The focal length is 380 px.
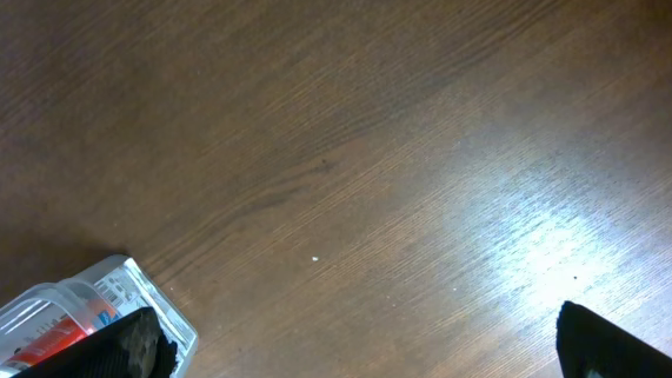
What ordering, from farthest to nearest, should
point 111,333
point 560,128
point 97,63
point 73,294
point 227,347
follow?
point 227,347, point 560,128, point 97,63, point 73,294, point 111,333

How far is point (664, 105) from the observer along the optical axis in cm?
33.2

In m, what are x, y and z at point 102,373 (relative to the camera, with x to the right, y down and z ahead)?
(-0.043, 0.034, 0.070)

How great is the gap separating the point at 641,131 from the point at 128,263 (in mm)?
464

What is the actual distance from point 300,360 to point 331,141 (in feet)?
0.692

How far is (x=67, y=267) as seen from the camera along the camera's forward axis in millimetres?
340

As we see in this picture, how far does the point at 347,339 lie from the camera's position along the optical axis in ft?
1.194

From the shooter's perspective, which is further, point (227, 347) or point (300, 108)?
point (227, 347)

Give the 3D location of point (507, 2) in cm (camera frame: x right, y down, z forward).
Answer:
(14.3, -15.5, 31.2)

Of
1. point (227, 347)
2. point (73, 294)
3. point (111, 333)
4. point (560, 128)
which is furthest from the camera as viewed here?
point (227, 347)

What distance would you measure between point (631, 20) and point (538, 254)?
21.9 cm

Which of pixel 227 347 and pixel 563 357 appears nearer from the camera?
pixel 563 357

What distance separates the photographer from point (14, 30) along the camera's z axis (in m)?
0.302

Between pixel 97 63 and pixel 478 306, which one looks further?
pixel 478 306

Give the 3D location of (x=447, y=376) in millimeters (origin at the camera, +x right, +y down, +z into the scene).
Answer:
(112, 187, 376)

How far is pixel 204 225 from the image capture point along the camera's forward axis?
0.338 m

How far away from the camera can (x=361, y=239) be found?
34.5 cm

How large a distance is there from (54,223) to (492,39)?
40.6cm

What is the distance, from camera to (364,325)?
0.362 metres

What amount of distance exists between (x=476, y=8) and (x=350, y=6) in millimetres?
105

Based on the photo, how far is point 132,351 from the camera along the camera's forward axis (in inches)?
3.05

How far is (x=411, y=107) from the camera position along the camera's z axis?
0.325 meters

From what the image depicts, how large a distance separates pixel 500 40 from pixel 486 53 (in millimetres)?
16
